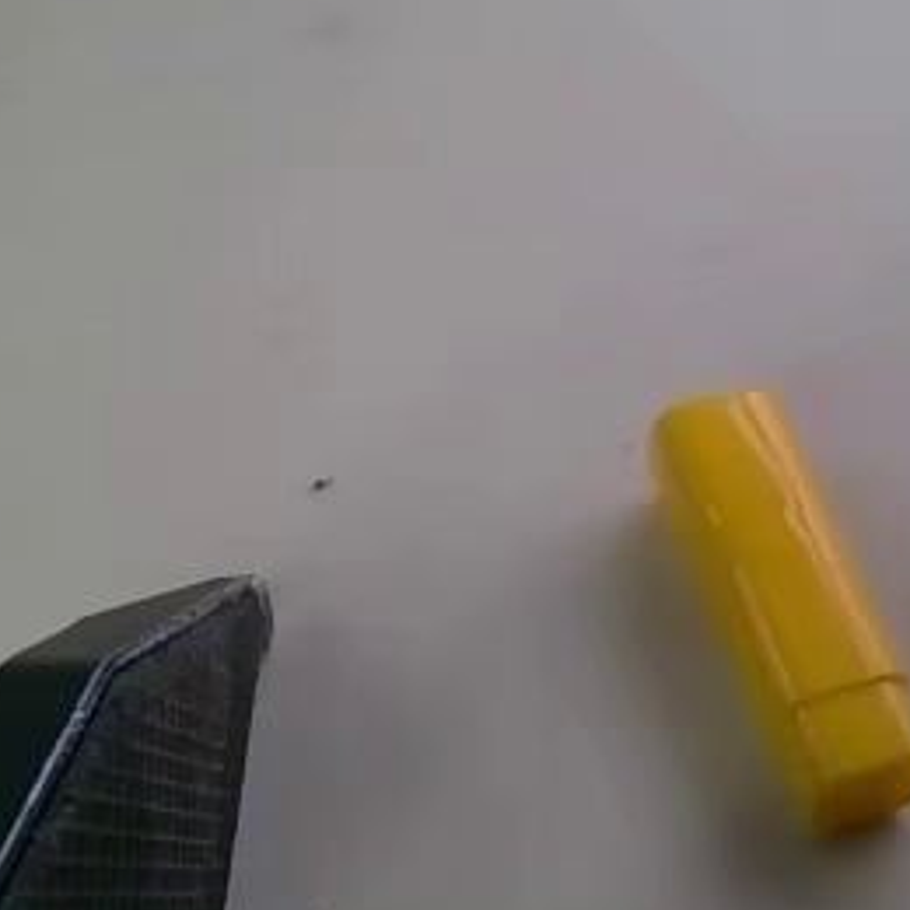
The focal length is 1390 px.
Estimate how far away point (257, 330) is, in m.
0.126
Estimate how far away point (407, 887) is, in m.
0.097
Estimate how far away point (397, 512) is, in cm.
11.4
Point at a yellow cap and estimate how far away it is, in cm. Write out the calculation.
Position in the image: (827, 684)
Endpoints: (693, 399), (888, 818)
Apparent size = √((888 - 693)² + (818 - 399)²) = 462 px
Physical size ≈ 3.4 cm
Distance from the camera = focal length · physical size / apparent size = 1390 · 3.4 / 462 = 10.2 cm
